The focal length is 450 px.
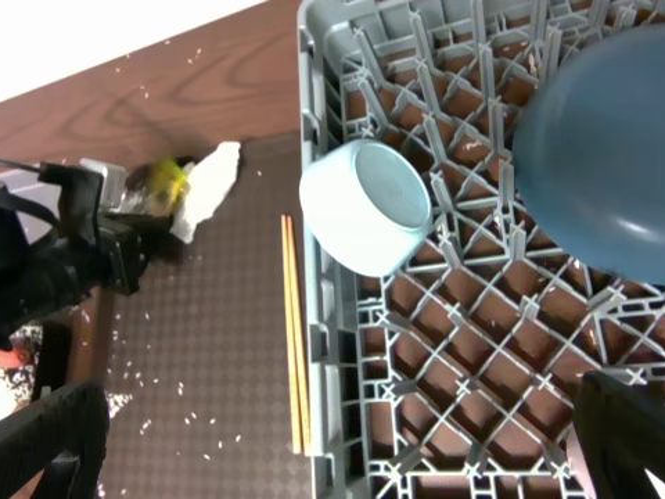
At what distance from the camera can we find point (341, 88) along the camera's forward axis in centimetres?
48.6

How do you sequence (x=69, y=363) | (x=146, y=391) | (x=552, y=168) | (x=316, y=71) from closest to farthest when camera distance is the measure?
(x=552, y=168) → (x=316, y=71) → (x=146, y=391) → (x=69, y=363)

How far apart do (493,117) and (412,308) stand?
18.1 centimetres

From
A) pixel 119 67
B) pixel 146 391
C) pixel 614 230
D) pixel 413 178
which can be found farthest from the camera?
pixel 119 67

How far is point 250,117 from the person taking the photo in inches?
21.84

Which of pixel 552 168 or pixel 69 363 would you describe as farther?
pixel 69 363

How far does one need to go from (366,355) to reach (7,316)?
0.30m

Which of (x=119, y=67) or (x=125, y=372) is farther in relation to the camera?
(x=119, y=67)

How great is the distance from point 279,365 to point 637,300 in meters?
0.32

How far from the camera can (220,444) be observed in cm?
45.6

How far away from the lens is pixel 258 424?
0.45 m

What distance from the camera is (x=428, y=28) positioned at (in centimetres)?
46.5

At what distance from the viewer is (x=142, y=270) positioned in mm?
492

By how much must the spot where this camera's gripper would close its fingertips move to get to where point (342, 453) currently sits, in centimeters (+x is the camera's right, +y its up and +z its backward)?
(0.6, -12.5, -25.5)

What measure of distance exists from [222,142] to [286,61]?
0.13 m

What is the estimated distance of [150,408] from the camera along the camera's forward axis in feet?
1.63

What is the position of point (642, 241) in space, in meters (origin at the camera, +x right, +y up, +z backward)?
(0.203, 0.005, -0.286)

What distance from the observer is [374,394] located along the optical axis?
408 mm

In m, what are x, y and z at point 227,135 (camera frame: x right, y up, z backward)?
(-0.129, 0.142, -0.560)

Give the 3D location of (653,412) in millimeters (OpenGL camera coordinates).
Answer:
(53, -27, -72)

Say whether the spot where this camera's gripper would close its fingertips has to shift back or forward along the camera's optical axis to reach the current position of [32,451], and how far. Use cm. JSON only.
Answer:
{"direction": "back", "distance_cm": 2.6}

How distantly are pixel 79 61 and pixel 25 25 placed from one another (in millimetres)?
79

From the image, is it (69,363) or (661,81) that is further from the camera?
(69,363)

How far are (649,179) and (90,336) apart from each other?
0.59 metres

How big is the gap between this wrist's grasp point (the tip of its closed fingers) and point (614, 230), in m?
0.28

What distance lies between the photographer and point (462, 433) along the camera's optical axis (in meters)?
0.37

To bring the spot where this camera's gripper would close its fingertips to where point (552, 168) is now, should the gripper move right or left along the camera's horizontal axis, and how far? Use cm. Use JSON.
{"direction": "right", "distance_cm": 15.4}
